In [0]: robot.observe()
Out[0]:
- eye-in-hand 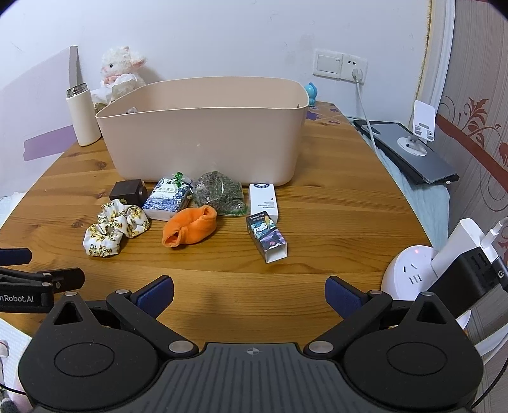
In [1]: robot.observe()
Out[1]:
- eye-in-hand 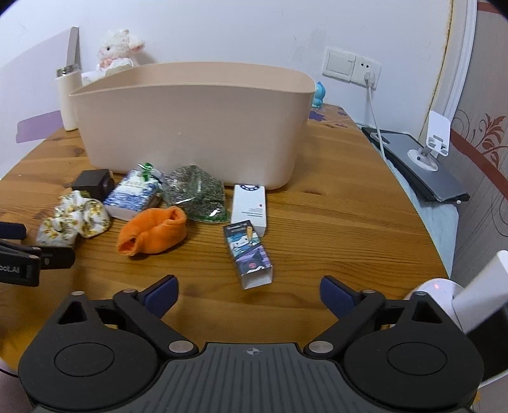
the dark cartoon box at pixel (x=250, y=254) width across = 0.025 m.
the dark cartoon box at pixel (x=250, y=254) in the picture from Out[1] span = 0.055 m.
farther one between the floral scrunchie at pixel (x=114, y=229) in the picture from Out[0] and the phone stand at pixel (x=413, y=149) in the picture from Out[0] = The phone stand.
